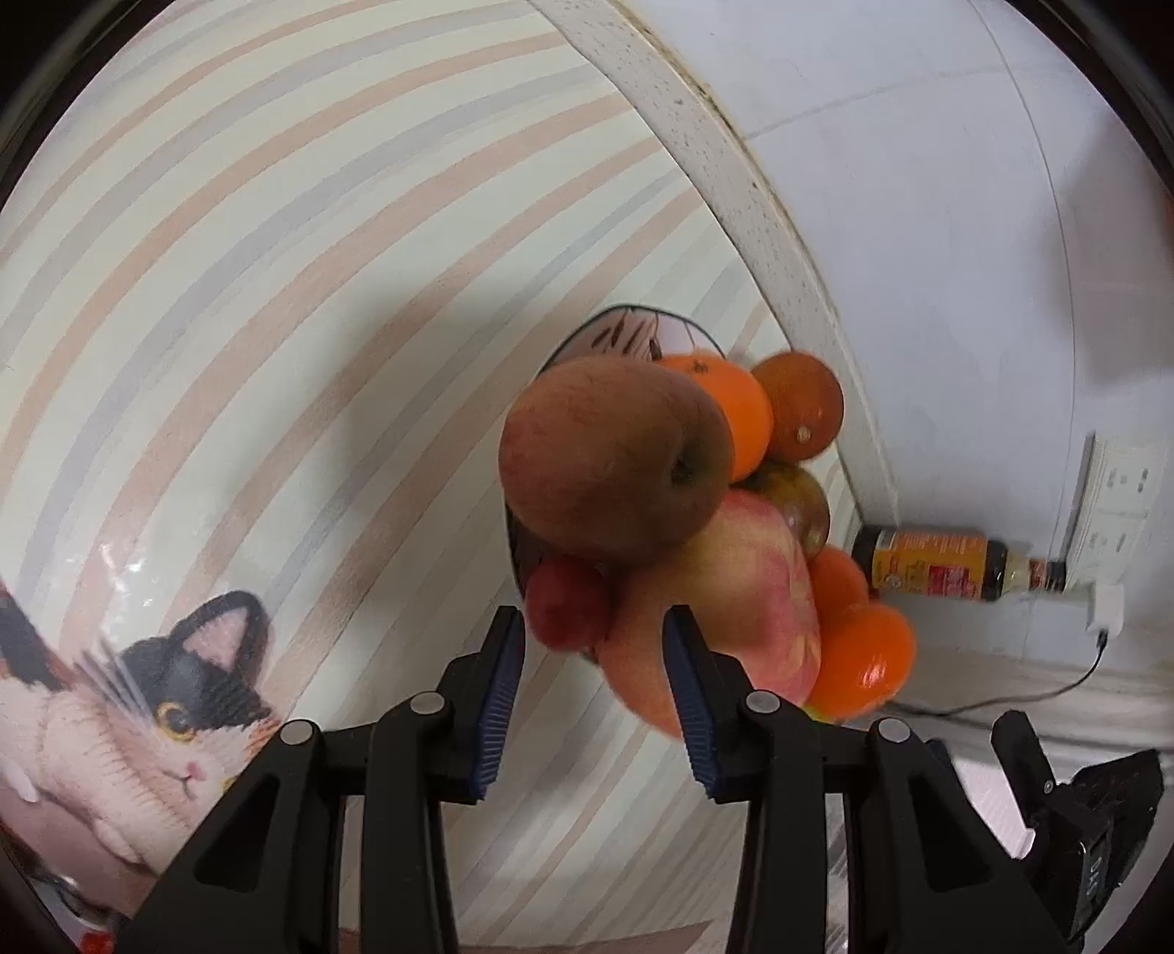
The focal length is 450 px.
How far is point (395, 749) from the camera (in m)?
0.062
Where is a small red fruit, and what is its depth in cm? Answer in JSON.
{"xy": [569, 604], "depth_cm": 13.5}
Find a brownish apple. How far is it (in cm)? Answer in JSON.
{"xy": [607, 453], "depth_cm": 10.2}
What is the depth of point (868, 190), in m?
0.186
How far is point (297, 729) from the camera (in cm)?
6.3
